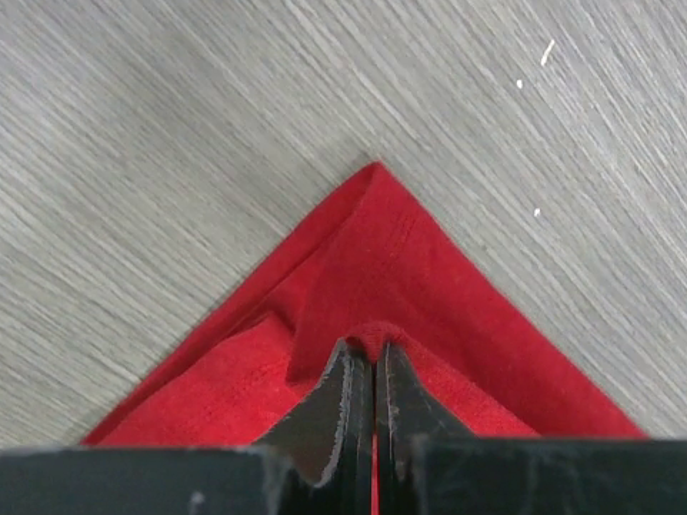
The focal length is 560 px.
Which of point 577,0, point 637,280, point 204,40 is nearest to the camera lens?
point 204,40

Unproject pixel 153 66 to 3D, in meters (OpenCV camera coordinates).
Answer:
(-0.067, -0.067, 0.206)

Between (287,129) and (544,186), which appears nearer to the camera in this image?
(287,129)

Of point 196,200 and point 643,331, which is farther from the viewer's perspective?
point 643,331

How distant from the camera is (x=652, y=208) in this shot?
0.851 feet

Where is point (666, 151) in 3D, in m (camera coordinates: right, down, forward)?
(0.152, -0.050, 0.254)

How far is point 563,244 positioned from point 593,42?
3.47 inches

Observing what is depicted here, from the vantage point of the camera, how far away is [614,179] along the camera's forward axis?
0.827ft

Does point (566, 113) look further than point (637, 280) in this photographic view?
No

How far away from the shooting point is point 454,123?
23.2 cm

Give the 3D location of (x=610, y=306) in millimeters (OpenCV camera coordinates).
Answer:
(131, 24, 266)

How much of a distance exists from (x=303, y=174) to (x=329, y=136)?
0.018m

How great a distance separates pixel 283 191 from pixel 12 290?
10.5 cm

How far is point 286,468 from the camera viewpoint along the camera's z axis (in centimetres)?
3.5

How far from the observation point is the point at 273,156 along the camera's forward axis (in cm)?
22.0

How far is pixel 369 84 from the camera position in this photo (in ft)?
0.727

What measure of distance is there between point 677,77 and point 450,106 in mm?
112

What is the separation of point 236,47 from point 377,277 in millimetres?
103

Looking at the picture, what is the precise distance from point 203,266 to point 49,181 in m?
0.060

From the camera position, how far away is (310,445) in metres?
0.079

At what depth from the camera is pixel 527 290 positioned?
0.836 ft

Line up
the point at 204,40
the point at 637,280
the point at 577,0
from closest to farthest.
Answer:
the point at 204,40 < the point at 577,0 < the point at 637,280

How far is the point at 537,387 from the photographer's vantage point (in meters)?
0.264
